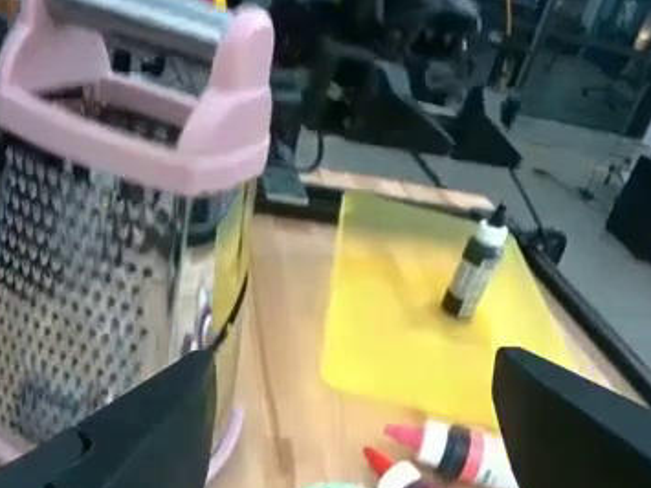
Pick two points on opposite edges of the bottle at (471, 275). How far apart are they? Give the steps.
Real size ≈ 11.3 cm
Edge pixels: (453, 314), (504, 208)
Size in pixels = √((504 - 453)² + (314 - 208)²) = 118 px
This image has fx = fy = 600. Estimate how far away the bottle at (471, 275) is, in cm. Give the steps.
Depth = focal length × real size / size in pixels = 600 × 11.3 / 118 = 57.5 cm
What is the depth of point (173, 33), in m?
0.24
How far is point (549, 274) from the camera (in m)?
0.70
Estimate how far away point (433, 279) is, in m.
0.65
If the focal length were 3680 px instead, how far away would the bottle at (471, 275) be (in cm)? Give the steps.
Depth = focal length × real size / size in pixels = 3680 × 11.3 / 118 = 352.4 cm
